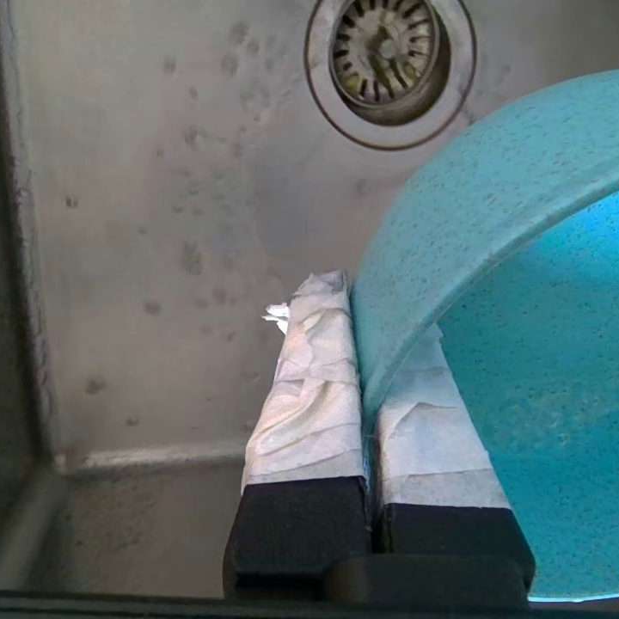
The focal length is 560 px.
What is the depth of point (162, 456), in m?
0.391
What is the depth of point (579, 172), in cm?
9.0
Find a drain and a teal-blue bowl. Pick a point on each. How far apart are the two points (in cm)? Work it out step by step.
Drain: at (392, 58), depth: about 36.9 cm
Teal-blue bowl: at (609, 242), depth: about 16.8 cm
Gap across the image: about 15.3 cm
Depth gap = 36.9 - 16.8 = 20.1 cm
Straight-line distance = sqrt(gap across the image^2 + depth gap^2) = sqrt(15.3^2 + 20.1^2) = 25.3 cm
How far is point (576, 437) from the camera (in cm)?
19.0
